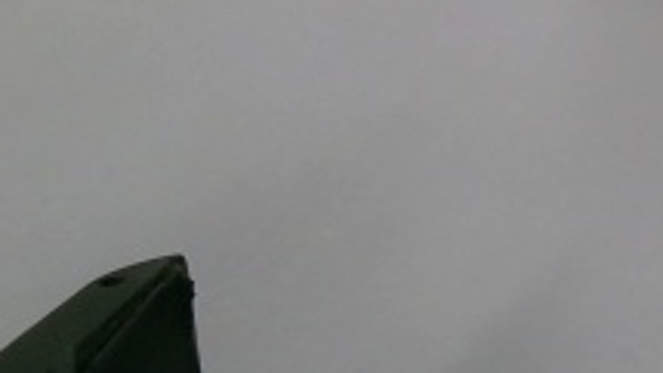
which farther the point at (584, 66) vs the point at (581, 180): the point at (584, 66)
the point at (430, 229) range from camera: 0.181 m
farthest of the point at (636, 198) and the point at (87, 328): the point at (636, 198)
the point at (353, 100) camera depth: 0.214 m
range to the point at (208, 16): 0.242 m
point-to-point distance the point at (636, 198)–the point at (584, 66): 0.055 m
